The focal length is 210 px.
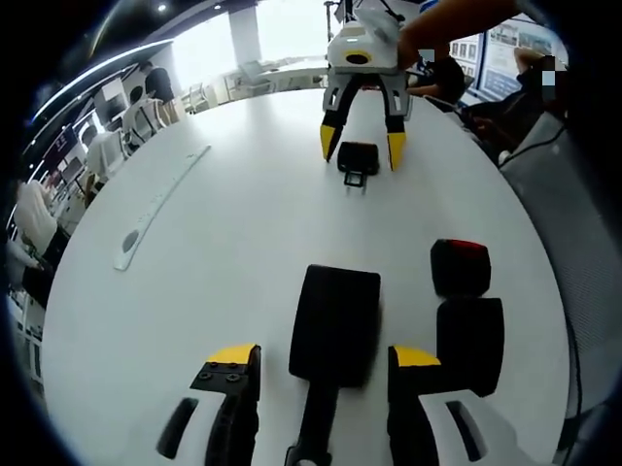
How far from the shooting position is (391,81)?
17.6cm

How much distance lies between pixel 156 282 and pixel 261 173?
204mm

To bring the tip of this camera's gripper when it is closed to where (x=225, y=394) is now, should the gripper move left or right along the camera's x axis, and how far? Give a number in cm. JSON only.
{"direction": "left", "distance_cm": 4.1}

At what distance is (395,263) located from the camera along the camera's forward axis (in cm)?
18.1

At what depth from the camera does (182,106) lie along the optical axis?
226.4 centimetres

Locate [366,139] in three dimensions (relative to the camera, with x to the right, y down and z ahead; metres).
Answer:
(0.080, -0.192, 0.320)

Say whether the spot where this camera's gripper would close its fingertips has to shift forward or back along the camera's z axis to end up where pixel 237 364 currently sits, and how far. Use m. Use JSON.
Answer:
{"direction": "back", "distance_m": 0.033}

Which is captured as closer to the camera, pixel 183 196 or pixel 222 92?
pixel 183 196

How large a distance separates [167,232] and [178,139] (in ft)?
1.483

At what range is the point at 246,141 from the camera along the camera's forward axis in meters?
0.350

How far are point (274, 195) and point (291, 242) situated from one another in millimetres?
77

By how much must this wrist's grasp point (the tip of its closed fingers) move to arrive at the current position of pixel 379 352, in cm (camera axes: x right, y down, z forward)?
(4.1, 2.1, 2.2)

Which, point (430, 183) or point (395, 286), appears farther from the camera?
point (430, 183)

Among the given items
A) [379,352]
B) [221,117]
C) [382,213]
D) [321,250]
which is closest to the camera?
[379,352]

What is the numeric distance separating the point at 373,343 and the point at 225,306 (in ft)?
0.425

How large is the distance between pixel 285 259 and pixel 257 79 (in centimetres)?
260.5

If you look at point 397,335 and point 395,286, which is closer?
point 397,335

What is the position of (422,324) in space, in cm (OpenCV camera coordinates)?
(8.3, 6.3, 14.7)

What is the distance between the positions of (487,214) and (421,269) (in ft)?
0.505

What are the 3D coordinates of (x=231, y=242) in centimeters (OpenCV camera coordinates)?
(-9.6, -0.7, 20.6)

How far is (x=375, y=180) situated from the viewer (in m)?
0.250

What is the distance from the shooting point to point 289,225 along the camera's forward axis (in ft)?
0.700

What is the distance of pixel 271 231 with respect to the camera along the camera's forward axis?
8.27 inches

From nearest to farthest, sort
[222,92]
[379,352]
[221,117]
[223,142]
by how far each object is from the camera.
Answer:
[379,352], [223,142], [221,117], [222,92]

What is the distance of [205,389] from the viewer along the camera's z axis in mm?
59

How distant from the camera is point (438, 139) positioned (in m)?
0.331

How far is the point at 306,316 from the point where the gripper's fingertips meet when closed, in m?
0.024
